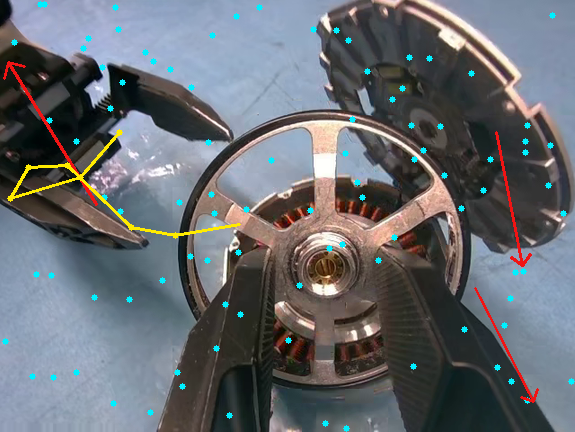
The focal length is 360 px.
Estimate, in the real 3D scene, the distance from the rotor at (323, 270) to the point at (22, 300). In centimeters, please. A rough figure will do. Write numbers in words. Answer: nineteen centimetres
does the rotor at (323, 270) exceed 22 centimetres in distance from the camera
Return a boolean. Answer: false
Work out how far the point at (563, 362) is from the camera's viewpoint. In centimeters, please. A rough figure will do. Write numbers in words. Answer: fifteen centimetres
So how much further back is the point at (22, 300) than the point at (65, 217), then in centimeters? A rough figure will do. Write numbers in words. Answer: six centimetres
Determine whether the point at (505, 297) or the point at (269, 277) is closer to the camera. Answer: the point at (269, 277)
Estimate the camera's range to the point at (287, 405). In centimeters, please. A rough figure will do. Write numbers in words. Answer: fifteen centimetres
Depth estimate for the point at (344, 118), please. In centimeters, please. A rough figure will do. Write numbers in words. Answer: nine centimetres
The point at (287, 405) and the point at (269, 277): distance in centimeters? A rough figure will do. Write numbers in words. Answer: ten centimetres
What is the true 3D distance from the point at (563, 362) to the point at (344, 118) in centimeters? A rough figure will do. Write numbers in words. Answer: fifteen centimetres
